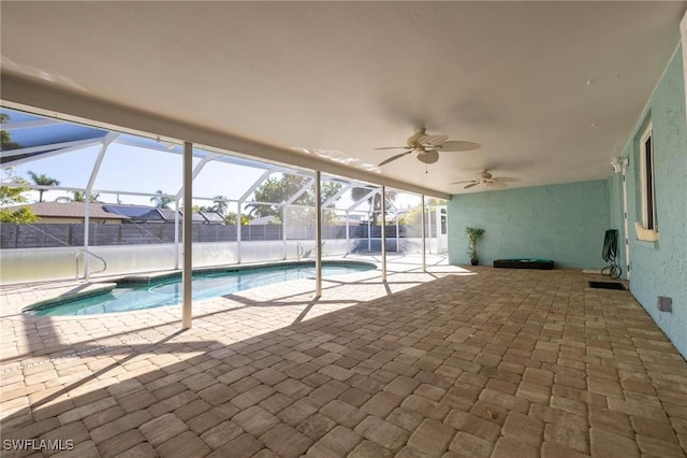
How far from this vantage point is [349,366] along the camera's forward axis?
2406 millimetres

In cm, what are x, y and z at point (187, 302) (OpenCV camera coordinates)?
(-186, 87, 342)

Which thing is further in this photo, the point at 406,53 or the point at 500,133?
the point at 500,133

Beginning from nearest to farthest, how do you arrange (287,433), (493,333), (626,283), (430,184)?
(287,433)
(493,333)
(626,283)
(430,184)

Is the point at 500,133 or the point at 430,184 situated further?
the point at 430,184

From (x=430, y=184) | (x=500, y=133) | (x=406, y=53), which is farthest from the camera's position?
(x=430, y=184)

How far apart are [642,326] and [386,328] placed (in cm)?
282

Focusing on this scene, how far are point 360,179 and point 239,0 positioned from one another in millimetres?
4534

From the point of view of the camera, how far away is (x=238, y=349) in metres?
2.78

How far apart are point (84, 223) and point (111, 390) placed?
661 cm

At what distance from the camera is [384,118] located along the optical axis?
3246 mm

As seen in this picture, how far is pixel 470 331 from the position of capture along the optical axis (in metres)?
3.17

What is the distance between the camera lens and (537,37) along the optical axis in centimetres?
193

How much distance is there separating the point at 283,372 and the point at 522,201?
8756 mm

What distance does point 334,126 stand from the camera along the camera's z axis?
3.47m

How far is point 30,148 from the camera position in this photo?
5.48m

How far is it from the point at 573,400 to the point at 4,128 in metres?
7.70

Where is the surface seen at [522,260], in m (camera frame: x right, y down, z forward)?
(5.05, 0.89, 8.12)

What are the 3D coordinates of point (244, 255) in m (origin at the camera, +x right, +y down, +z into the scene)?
(-3.31, 0.88, 9.60)

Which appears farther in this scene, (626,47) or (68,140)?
(68,140)

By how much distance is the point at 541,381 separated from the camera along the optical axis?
6.94 ft

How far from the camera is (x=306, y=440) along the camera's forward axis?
60.6 inches

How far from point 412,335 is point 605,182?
7.85 metres
